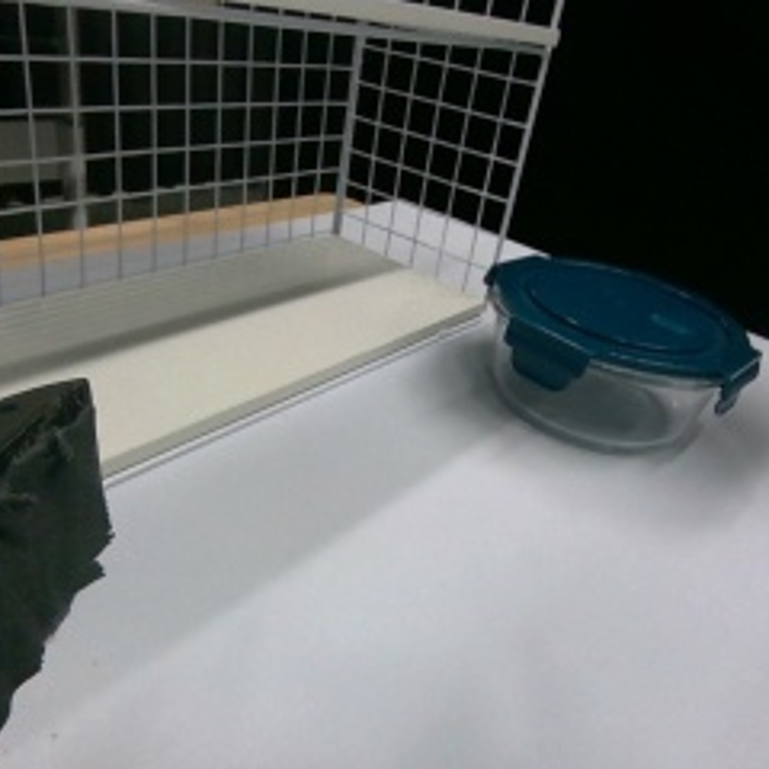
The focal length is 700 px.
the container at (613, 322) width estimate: 13.2 centimeters
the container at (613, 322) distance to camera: 38.0 centimeters
